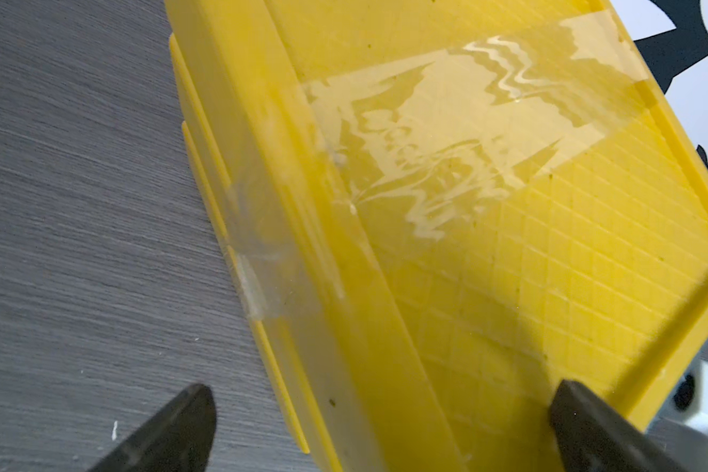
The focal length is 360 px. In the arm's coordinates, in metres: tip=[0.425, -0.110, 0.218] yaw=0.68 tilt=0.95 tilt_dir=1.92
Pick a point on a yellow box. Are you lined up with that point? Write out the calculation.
Yellow box: pixel (479, 233)
Where the gripper would land, going straight down: (377, 404)
Gap right in the picture ≈ 0.021 m
Gap up in the picture ≈ 0.041 m
Picture right, in the arm's axes = (cos(yaw), sin(yaw)) = (cos(0.68), sin(0.68)) = (0.778, 0.629)
Picture up, in the arm's axes = (-sin(yaw), cos(yaw)) = (-0.629, 0.778)
Move = gap right × picture right + gap up × picture up = 0.021 × (0.778, 0.629) + 0.041 × (-0.629, 0.778) = (-0.009, 0.045) m
Target = tip + move = (0.425, -0.110) + (-0.009, 0.045) = (0.416, -0.065) m
Length of the move = √((-0.009)² + 0.045²) = 0.046 m
Lined up (within 0.02 m)? 0.046 ≥ 0.02, so no
